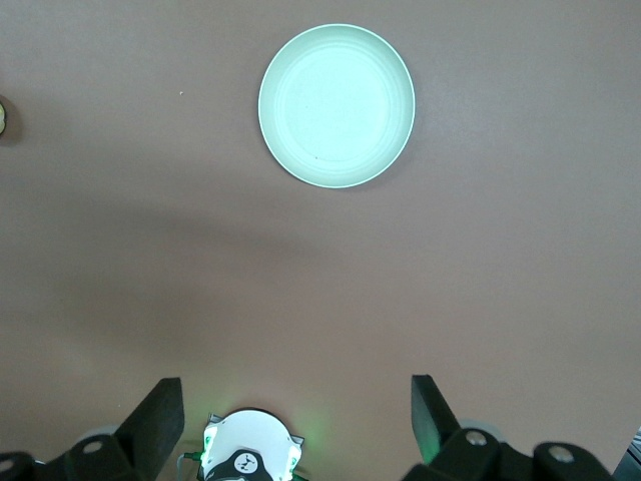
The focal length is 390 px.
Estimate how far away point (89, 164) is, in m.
0.613
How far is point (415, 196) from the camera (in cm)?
60.5
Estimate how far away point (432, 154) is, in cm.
58.8
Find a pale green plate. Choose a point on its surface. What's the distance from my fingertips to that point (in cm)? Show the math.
Where the fingertips would meet: pixel (297, 383), depth ≈ 16.4 cm
Pale green plate: pixel (337, 90), depth ≈ 56.7 cm
Ahead = object depth − fingertip depth = 56.7 − 16.4 = 40.3 cm
Right of the fingertips ≈ 3.1 cm
Down from the fingertips ≈ -28.2 cm
Distance = √(ahead² + right² + down²) = √(40.3² + 3.1² + (-28.2)²) = 49.3 cm
